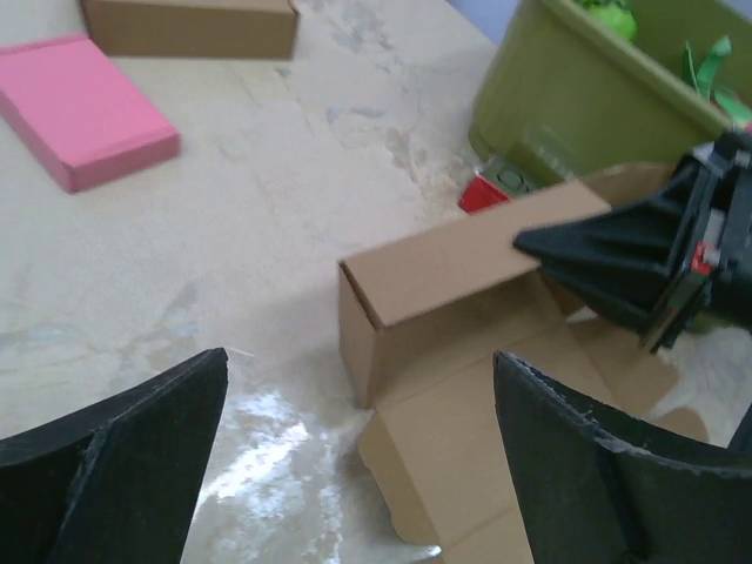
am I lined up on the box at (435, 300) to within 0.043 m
no

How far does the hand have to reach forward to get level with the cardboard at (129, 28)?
about 0.342 m

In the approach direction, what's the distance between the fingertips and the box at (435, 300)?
about 0.075 m

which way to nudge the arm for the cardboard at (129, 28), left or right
left

